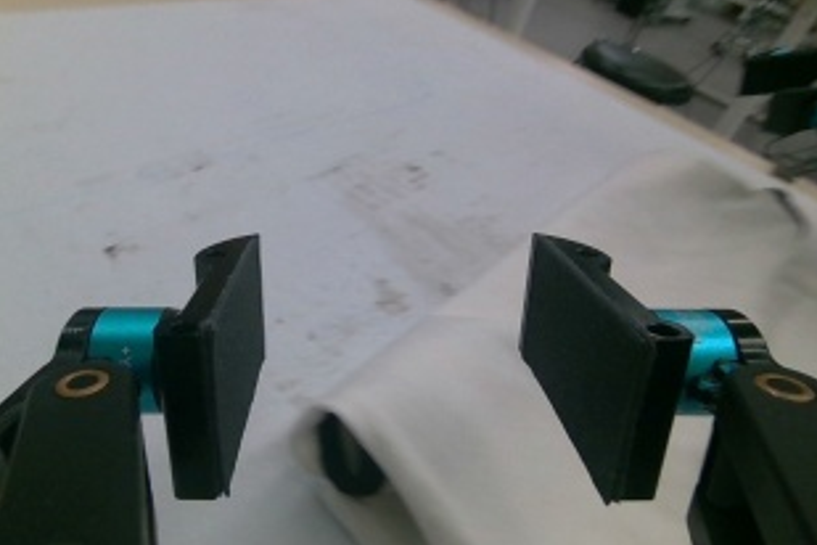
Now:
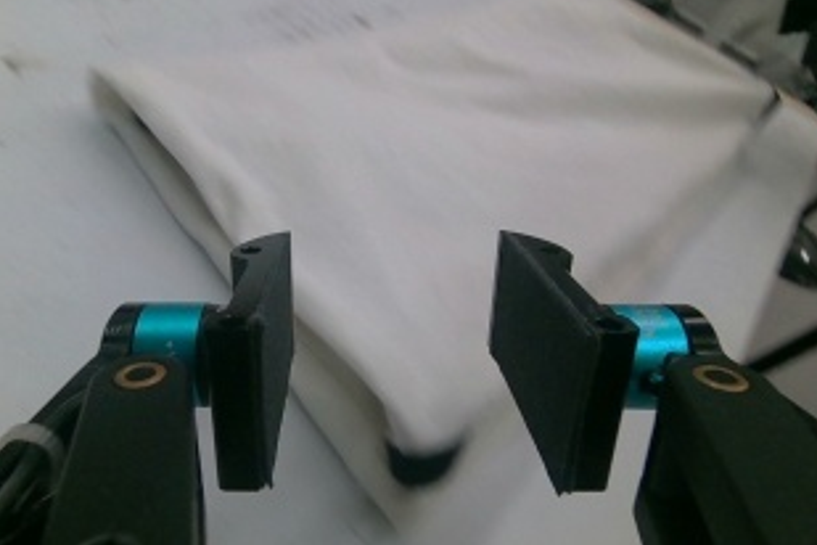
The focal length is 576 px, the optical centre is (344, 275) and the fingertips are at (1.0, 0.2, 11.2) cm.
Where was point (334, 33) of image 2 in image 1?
[391, 185]
